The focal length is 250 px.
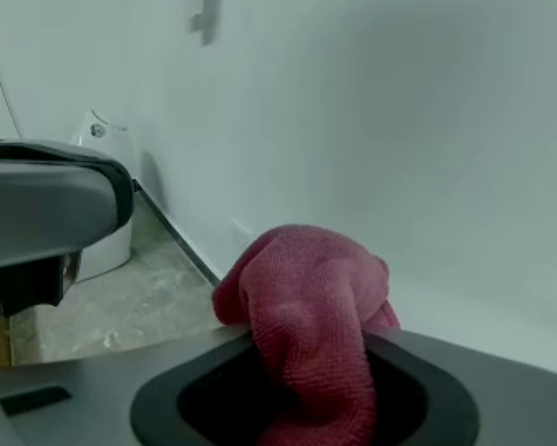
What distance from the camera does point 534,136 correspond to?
156mm

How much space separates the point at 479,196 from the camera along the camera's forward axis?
0.22m

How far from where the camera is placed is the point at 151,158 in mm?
1089

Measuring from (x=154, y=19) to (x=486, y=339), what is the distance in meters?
1.16

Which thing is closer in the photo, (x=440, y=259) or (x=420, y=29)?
(x=420, y=29)

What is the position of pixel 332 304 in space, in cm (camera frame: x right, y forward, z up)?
(1.8, 8.3, -2.8)

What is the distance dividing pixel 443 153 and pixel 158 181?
1.17 m

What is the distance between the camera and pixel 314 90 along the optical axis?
33.0cm

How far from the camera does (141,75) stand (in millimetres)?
887

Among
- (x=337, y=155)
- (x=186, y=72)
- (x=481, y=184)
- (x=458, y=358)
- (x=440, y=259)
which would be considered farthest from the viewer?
(x=186, y=72)

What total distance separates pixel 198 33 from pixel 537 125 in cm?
66.7

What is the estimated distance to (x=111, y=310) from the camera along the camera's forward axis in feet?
2.81

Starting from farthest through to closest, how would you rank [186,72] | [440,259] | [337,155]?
[186,72]
[337,155]
[440,259]

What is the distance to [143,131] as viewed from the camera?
1069 millimetres

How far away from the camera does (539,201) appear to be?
0.559 feet

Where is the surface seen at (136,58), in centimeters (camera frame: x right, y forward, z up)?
(-63.2, 88.7, 68.6)

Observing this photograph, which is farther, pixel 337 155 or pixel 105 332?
pixel 105 332

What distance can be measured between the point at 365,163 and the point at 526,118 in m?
0.20

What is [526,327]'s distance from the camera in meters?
0.21

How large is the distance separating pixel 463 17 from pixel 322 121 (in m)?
0.22

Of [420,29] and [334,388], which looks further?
[420,29]

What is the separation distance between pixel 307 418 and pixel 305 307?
4.0 centimetres

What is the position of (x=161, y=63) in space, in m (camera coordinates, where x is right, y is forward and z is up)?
(-0.399, 0.700, 0.511)
